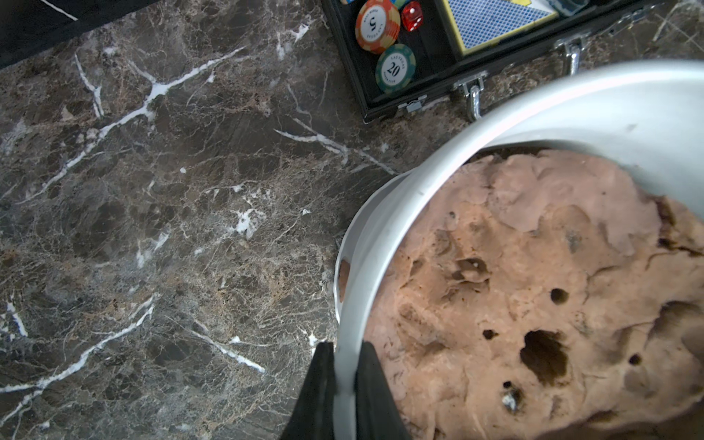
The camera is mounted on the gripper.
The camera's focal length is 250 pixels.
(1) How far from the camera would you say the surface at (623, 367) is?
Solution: 4.3 in
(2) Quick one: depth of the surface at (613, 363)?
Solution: 4.3 in
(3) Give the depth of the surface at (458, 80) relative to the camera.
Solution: 8.6 in
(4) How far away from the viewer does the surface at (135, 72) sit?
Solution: 10.4 in
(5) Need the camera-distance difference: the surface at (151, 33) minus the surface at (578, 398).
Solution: 6.0 in
